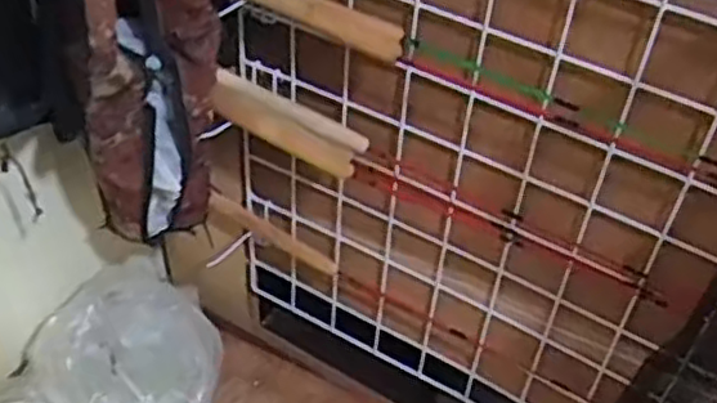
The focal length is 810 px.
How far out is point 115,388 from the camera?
80.4cm

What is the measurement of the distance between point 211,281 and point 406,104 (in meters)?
0.442

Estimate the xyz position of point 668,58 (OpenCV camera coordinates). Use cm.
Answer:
(21.0, -9.6, 56.1)

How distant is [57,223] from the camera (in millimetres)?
875

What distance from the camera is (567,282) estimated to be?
717 mm

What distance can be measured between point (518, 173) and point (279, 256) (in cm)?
33.9

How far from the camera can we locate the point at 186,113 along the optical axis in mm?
693

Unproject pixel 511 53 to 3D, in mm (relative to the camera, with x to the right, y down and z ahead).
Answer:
(116, -111, 625)

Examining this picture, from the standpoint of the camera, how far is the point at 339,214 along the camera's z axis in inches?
33.08

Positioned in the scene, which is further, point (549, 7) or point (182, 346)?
point (182, 346)

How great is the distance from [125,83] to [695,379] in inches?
20.88

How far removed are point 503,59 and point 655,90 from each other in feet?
0.377

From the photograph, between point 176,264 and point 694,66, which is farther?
point 176,264

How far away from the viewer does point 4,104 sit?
62.3cm

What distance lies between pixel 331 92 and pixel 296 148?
66 millimetres

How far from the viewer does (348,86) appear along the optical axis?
29.20 inches

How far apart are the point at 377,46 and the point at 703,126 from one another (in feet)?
0.802

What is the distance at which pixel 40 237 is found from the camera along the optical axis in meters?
0.855

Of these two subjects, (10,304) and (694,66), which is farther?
(10,304)

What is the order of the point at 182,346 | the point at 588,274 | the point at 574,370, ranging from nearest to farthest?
the point at 588,274
the point at 574,370
the point at 182,346

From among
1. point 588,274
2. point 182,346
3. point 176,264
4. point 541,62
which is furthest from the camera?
point 176,264

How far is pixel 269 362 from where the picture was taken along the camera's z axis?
0.915 metres

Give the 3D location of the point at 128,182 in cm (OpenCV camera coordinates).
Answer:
(-20.0, -1.6, 70.4)
